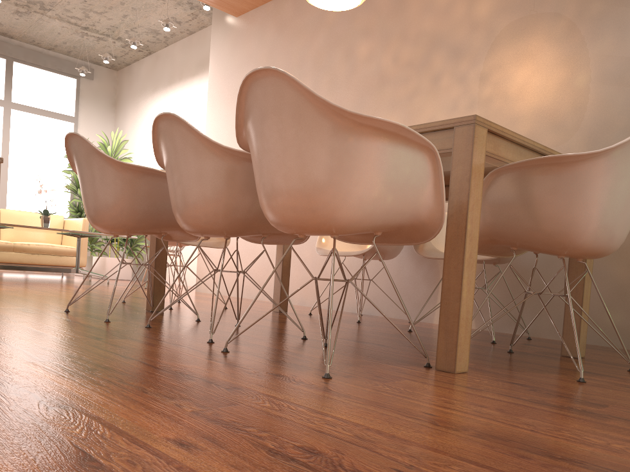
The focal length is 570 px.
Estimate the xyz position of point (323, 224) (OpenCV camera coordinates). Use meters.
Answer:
(0.03, -0.03, 1.70)

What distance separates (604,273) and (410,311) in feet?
4.31

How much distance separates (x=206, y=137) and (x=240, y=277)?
3.47 m

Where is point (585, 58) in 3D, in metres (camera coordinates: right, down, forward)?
(1.52, -0.99, 3.34)

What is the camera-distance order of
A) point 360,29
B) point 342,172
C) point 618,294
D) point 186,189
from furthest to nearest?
point 360,29
point 618,294
point 186,189
point 342,172

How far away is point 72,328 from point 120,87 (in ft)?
26.7

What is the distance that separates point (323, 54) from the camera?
494 centimetres

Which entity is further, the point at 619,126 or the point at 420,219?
the point at 619,126

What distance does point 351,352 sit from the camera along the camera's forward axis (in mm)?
2097

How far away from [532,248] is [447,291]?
448 millimetres

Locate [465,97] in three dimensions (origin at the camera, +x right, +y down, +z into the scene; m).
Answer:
(0.99, -0.91, 3.88)

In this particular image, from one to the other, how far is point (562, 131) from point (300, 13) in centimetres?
275

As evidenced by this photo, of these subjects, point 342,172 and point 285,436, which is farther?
point 342,172

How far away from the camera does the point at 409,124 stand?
13.8 feet

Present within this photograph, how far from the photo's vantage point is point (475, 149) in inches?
71.4

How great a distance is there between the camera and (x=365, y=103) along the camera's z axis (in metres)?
4.53

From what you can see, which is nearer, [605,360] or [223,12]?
[605,360]

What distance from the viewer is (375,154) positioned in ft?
5.41

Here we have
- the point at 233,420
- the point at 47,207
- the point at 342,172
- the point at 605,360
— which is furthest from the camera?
the point at 47,207

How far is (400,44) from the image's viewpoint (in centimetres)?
434

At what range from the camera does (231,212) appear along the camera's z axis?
2213mm

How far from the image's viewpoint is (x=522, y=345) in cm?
278

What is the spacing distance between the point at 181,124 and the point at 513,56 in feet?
7.78
